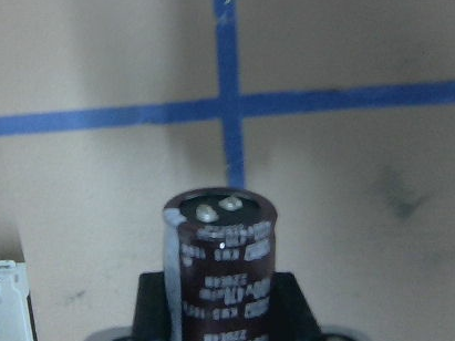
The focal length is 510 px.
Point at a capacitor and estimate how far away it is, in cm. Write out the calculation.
Location: (218, 256)
Edges: (165, 285), (270, 285)
Apparent span = 270 - 165 = 105 px
Physical span ≈ 2.8 cm
Depth = focal length · physical span / apparent span = 510 · 2.8 / 105 = 13.6 cm
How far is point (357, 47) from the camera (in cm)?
23.0
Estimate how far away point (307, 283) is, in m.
0.252
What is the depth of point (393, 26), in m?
0.227
